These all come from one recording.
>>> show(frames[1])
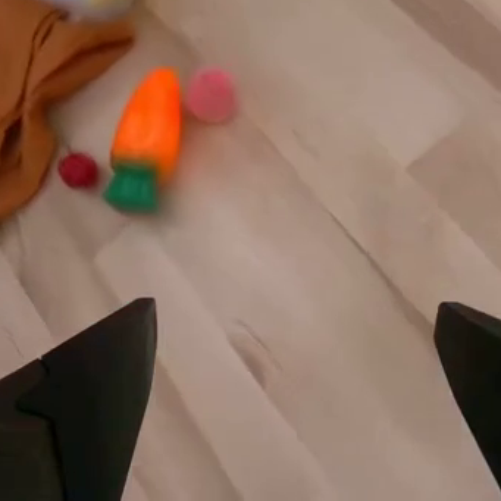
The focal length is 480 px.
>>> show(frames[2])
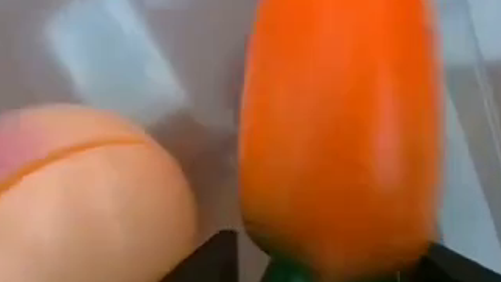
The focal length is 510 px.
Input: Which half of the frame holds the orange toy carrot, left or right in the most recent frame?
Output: Right.
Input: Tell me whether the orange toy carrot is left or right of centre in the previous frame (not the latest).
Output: Left.
